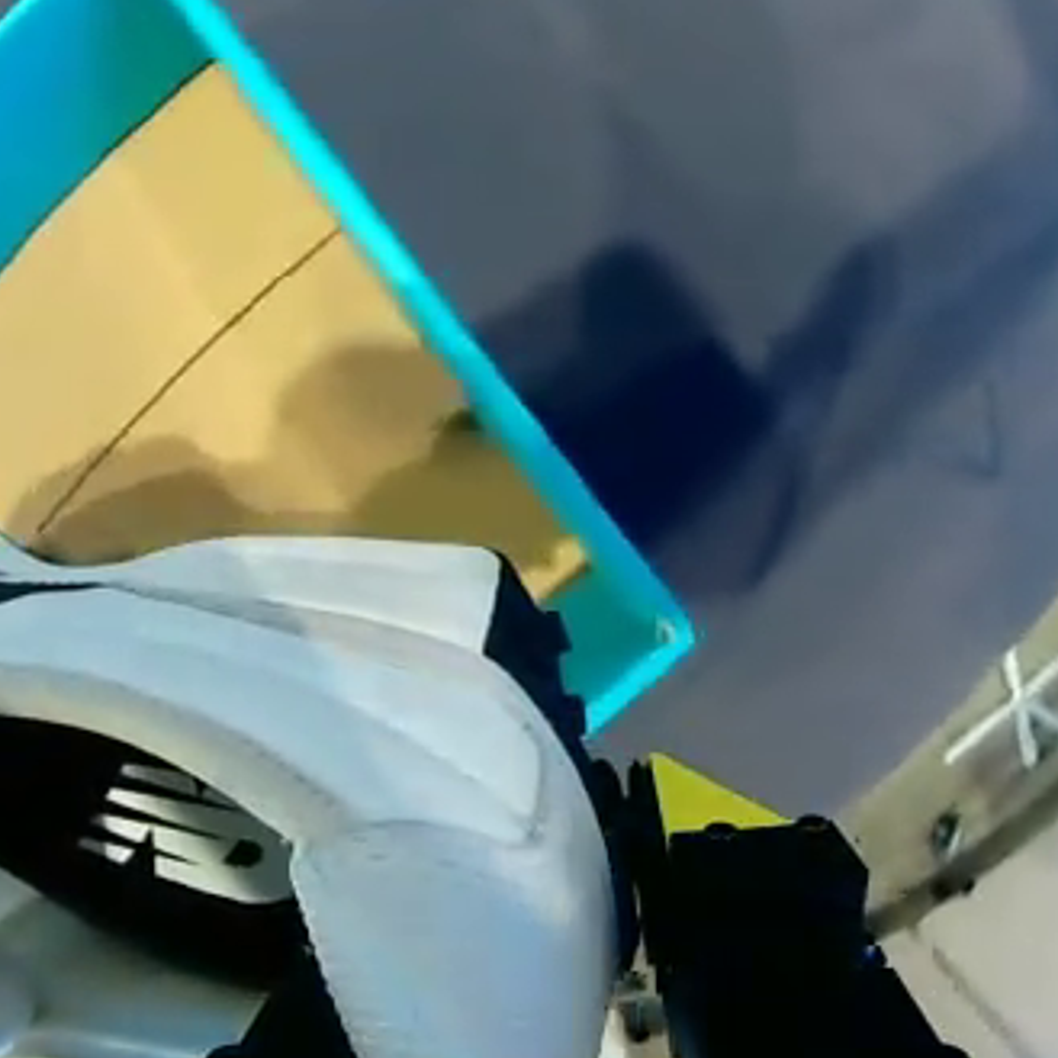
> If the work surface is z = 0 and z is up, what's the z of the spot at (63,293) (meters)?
0.000
